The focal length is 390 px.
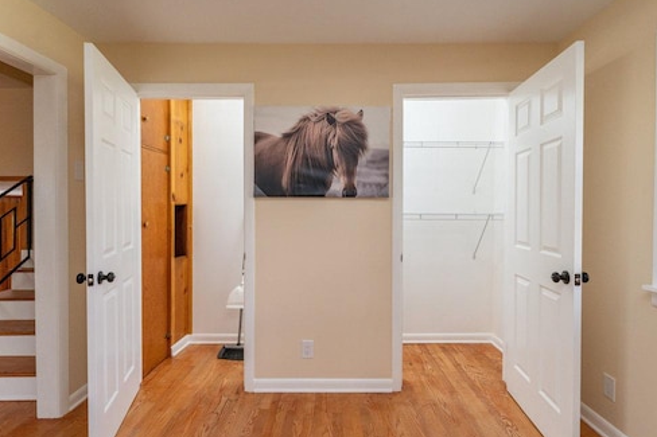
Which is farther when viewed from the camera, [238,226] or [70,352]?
[238,226]

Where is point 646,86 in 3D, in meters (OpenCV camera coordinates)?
(1.57, -0.65, 1.90)

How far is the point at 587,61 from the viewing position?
235 centimetres

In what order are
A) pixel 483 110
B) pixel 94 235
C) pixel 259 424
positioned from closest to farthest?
pixel 94 235 → pixel 259 424 → pixel 483 110

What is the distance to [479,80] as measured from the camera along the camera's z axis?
106 inches

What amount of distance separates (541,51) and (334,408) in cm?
277

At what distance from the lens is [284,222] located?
2737 mm

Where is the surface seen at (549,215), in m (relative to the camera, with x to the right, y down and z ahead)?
(1.18, -0.01, 2.08)

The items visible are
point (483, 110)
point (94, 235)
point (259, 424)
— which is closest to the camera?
point (94, 235)

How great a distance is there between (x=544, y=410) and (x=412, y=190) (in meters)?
2.14

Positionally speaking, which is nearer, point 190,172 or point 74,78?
point 74,78

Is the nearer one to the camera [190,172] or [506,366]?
[506,366]

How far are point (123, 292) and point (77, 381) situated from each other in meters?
0.77

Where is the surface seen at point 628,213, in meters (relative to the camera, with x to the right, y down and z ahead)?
(1.56, -0.03, 2.02)

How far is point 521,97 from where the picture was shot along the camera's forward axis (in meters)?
2.43

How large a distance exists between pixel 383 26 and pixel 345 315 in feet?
6.28

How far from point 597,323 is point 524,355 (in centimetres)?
45

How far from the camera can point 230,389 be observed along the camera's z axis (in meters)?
2.80

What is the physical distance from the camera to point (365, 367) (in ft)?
9.00

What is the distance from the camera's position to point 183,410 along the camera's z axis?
98.3 inches

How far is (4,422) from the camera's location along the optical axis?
237cm

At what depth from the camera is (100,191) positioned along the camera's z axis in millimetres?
2001

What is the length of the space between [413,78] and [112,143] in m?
1.94
